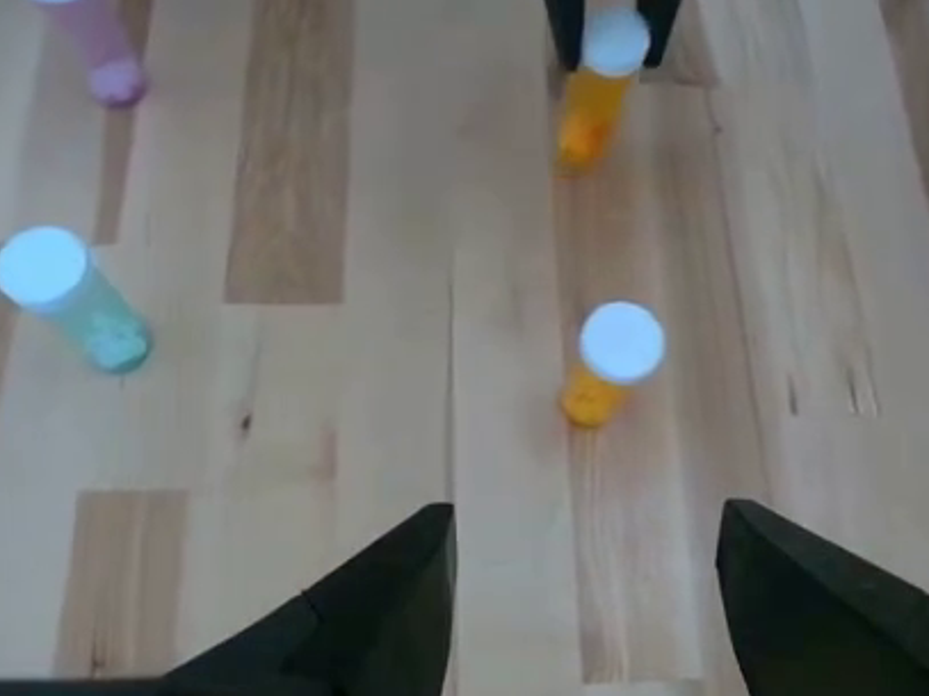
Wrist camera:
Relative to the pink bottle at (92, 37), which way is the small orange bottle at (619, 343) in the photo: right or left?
right

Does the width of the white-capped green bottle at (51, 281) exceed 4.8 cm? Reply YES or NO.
NO.

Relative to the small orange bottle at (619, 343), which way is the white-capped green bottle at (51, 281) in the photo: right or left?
left

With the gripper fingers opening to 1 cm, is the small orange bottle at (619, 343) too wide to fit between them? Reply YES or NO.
YES.

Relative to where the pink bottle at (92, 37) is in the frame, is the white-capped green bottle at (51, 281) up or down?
down

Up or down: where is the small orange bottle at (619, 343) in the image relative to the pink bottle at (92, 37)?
down

